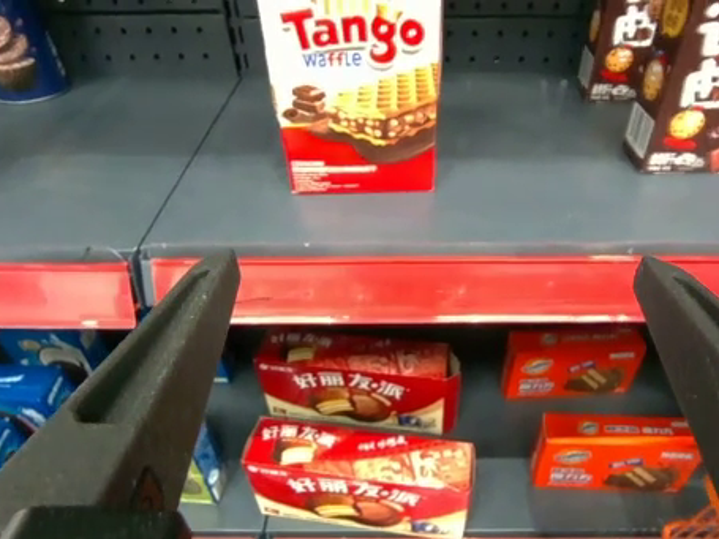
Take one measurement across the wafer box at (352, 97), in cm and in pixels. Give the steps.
Actual size ≈ 9.0 cm
Opposite edges: (272, 97), (438, 97)
Size in the image = 438 - 272 = 166 px
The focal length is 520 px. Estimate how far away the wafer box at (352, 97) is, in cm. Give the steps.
Depth = focal length × actual size / size in the image = 520 × 9.0 / 166 = 28.2 cm
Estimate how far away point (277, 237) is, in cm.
28.4
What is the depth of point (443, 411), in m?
0.564
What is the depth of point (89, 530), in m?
0.058
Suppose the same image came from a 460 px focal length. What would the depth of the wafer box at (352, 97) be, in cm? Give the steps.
Depth = focal length × actual size / size in the image = 460 × 9.0 / 166 = 24.9 cm
